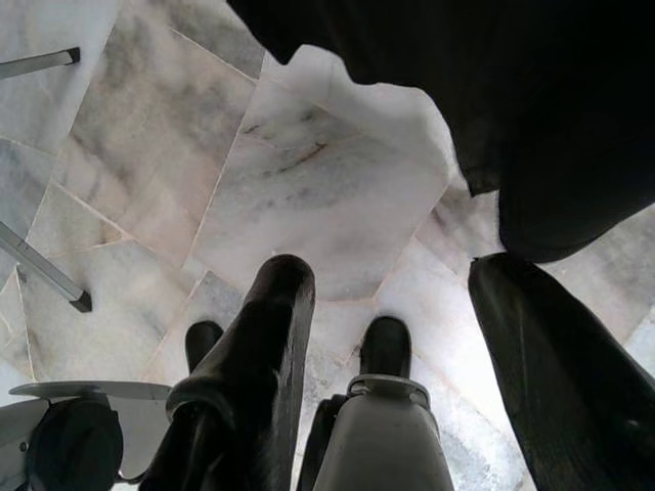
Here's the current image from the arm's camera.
**Of the two, point (x=101, y=234) and point (x=99, y=452), which is closest to the camera? Reply in plain English.**
Point (x=99, y=452), I think.

**Find the distance between point (x=205, y=134) and the camera. Answer in inches. Reply in plain English.**
It's about 27.4 in away.

**Using depth, how far is point (x=101, y=234) from point (x=99, y=452) in inches? Reply in plain English.**
Looks like 19.4 in.

**Depth estimate for point (x=527, y=440), please. Answer in inches. Reply in plain English.**
Maybe 3.0 in.

**Let me check the distance from point (x=205, y=134) to point (x=527, y=440). Answer in inches. Reply in plain English.**
Estimated: 27.6 in.

**Depth ordering question: point (x=648, y=303) in front of point (x=113, y=427) relative to the camera? Yes or no?**
no

**How far away does point (x=428, y=319) sit from the point where this was shot in inches? Reply in plain English.**
About 24.1 in.

